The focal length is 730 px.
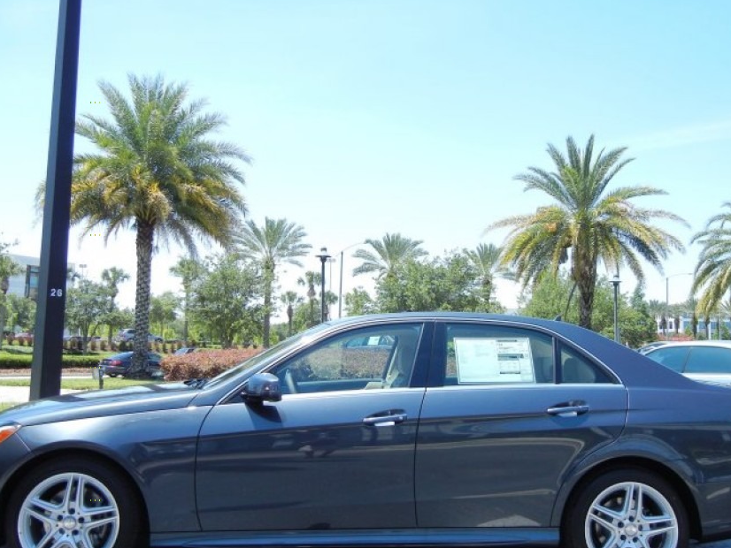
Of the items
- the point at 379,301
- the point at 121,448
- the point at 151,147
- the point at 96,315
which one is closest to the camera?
the point at 121,448

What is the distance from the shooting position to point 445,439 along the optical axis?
13.5ft

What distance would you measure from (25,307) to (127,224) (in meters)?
55.1

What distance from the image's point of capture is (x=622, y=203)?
2359 centimetres

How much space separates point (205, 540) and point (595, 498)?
2.20m

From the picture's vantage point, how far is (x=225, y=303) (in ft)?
127

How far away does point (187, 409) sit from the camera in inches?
163

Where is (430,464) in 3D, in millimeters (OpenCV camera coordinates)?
(365, 1068, 4100)

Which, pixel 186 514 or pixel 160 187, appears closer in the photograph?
pixel 186 514

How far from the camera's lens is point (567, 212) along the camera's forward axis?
78.9 ft

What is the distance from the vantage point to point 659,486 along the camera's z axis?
13.8ft

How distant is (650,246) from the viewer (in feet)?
77.2

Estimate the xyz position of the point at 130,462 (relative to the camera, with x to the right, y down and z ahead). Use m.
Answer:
(-1.28, 1.03, 3.99)

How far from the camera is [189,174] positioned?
23357mm

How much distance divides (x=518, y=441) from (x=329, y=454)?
107cm

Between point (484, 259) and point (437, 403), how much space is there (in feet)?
133

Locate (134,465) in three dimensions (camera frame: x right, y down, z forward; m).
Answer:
(-1.26, 1.04, 3.99)

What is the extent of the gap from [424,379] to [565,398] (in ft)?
2.74

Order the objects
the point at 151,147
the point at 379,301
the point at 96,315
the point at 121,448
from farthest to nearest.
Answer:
the point at 96,315, the point at 379,301, the point at 151,147, the point at 121,448

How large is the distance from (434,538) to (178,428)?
1.56 metres

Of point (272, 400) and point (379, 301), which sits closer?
point (272, 400)

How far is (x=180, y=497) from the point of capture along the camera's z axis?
4.00 meters
